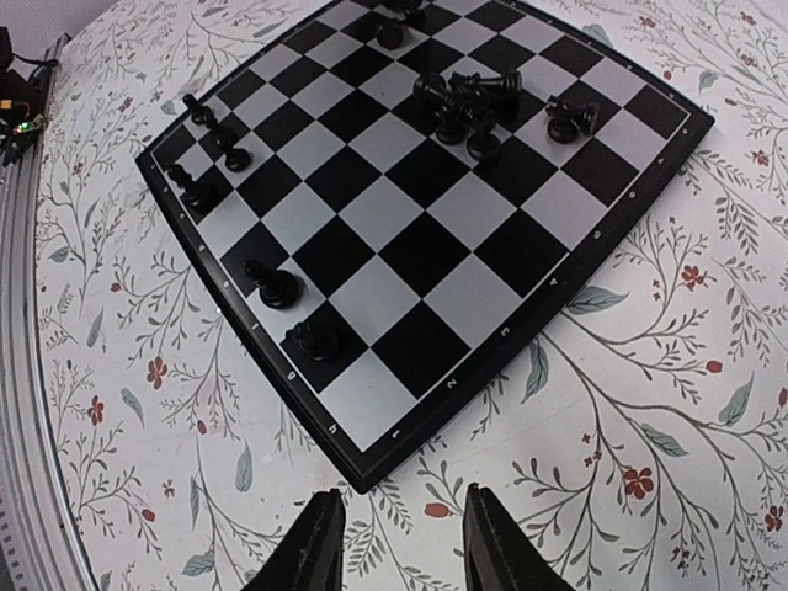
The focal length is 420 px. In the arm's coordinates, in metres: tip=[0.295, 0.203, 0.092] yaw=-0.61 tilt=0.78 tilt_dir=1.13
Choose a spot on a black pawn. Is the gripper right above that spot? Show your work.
Black pawn: pixel (277, 286)
Where the gripper would land: (435, 471)
Gap right in the picture ≈ -0.068 m
Gap up in the picture ≈ 0.085 m
Picture right, in the arm's axes = (cos(yaw), sin(yaw)) = (cos(-0.61), sin(-0.61)) = (0.820, -0.573)
Picture up, in the arm's axes = (-sin(yaw), cos(yaw)) = (0.573, 0.820)
Move = gap right · picture right + gap up · picture up = -0.068 · (0.820, -0.573) + 0.085 · (0.573, 0.820) = (-0.007, 0.109) m
New position = tip + move = (0.295, 0.203) + (-0.007, 0.109) = (0.288, 0.312) m
Distance to move = √((-0.007)² + 0.109²) = 0.109 m
Lined up (within 0.02 m)? 0.109 ≥ 0.02, so no
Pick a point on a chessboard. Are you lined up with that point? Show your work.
Chessboard: pixel (382, 261)
Where the gripper would land: (435, 471)
Gap right in the picture ≈ -0.020 m
Gap up in the picture ≈ 0.096 m
Picture right, in the arm's axes = (cos(yaw), sin(yaw)) = (cos(-0.61), sin(-0.61)) = (0.820, -0.573)
Picture up, in the arm's axes = (-sin(yaw), cos(yaw)) = (0.573, 0.820)
Move = gap right · picture right + gap up · picture up = -0.020 · (0.820, -0.573) + 0.096 · (0.573, 0.820) = (0.039, 0.090) m
New position = tip + move = (0.295, 0.203) + (0.039, 0.090) = (0.334, 0.293) m
Distance to move = √(0.039² + 0.090²) = 0.098 m
Lined up (within 0.02 m)? 0.098 ≥ 0.02, so no
